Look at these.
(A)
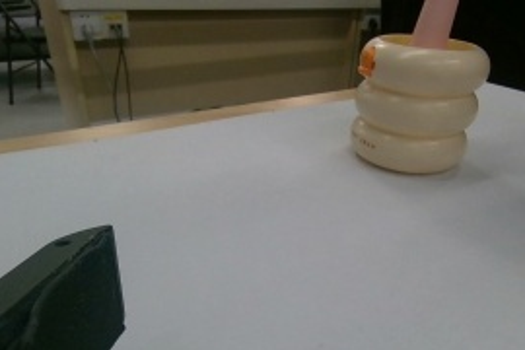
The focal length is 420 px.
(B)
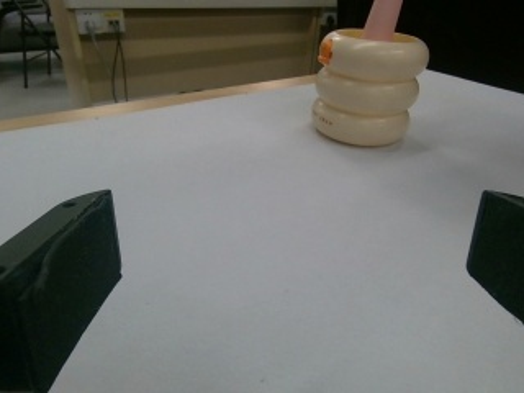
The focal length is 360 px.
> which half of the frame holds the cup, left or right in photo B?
Right
